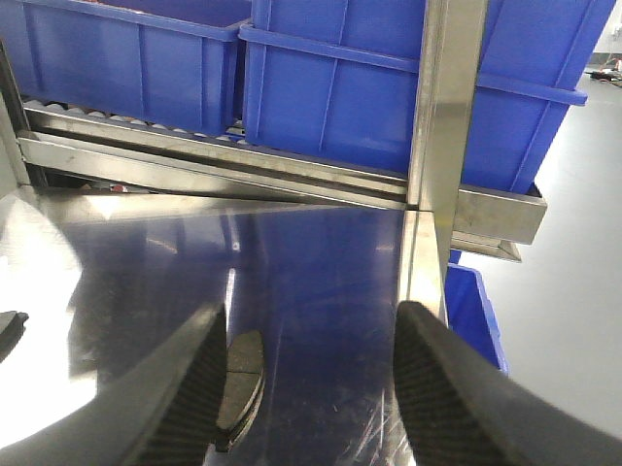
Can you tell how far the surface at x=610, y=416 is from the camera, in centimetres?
127.5 centimetres
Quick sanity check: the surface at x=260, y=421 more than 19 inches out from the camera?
No
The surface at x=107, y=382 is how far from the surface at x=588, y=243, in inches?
79.9 inches
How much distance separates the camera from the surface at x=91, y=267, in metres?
0.541 metres
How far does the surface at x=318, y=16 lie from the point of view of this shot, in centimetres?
65.4 centimetres
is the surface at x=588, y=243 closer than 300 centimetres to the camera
Yes
